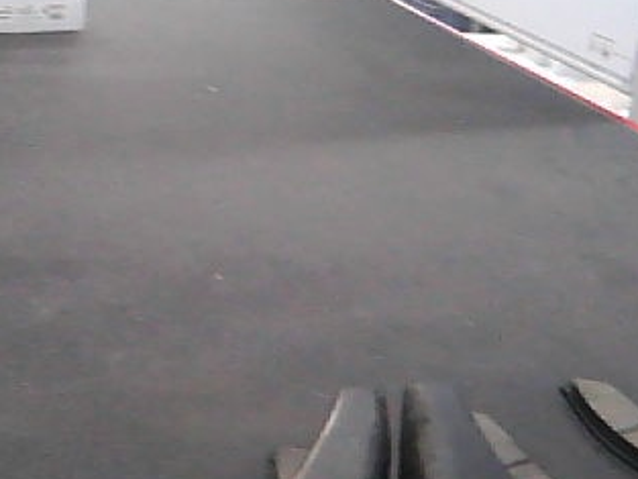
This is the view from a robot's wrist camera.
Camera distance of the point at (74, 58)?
The depth is 1125 millimeters.
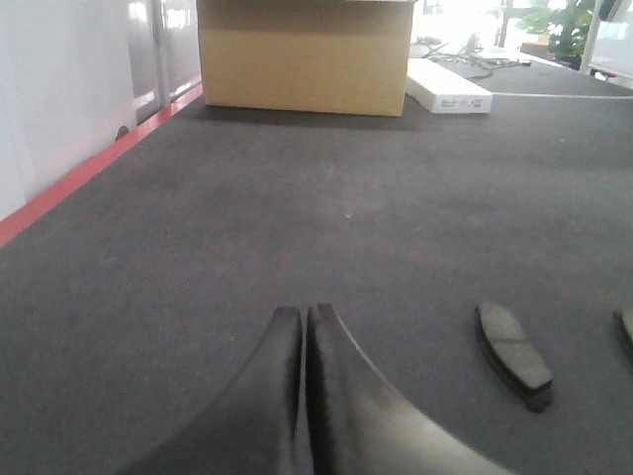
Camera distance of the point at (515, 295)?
The depth is 464 millimeters.
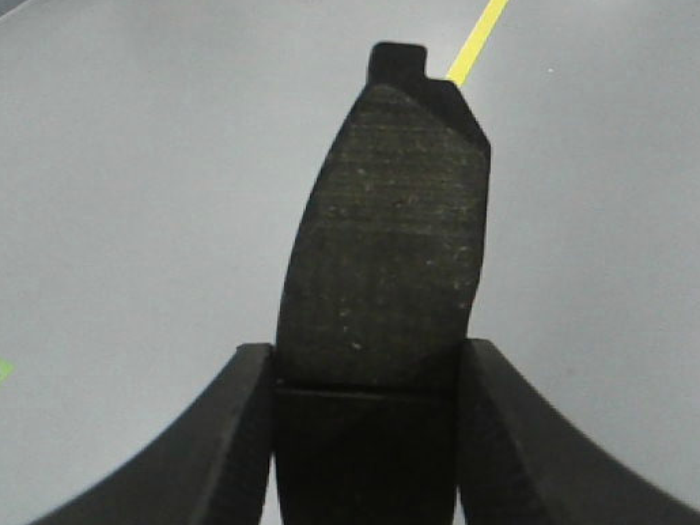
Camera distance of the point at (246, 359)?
The depth is 120 millimeters.
